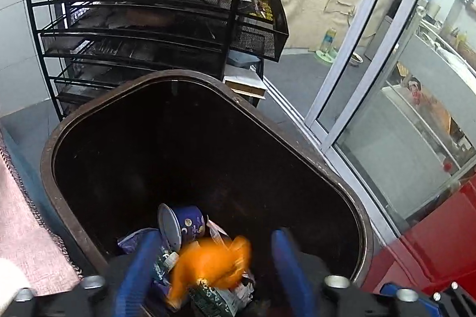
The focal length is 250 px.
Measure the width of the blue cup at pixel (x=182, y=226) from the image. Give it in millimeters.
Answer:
79 mm
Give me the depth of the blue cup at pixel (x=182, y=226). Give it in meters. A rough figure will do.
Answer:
0.40 m
